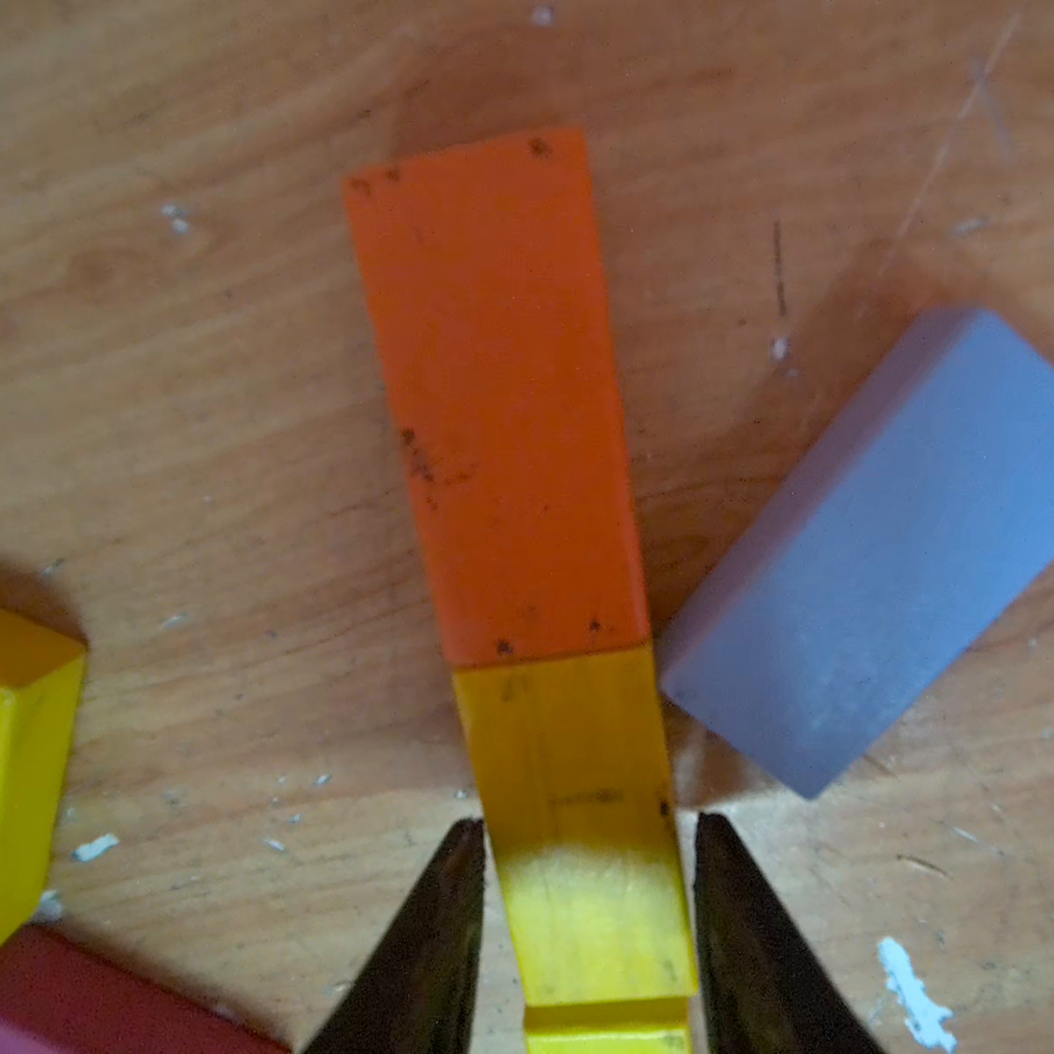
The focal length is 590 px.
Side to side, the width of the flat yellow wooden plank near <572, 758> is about 1.1 inches.
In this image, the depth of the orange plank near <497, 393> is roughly 2.9 inches.
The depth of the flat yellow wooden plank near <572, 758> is 3.4 inches.
